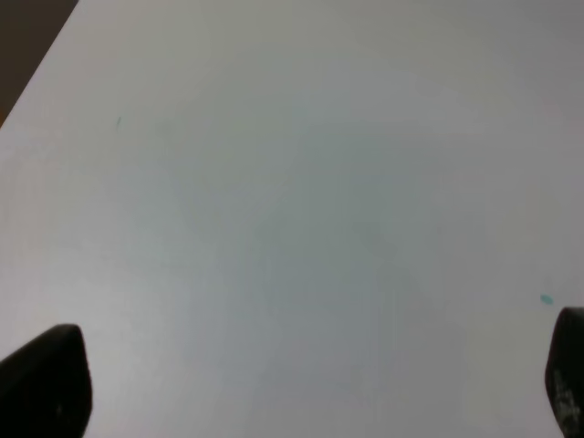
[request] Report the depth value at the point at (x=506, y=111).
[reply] It's 19.0 inches away.
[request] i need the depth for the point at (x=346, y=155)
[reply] 17.5 inches from the camera.
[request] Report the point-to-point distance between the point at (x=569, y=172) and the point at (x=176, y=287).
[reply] Around 12.7 inches, point to point.
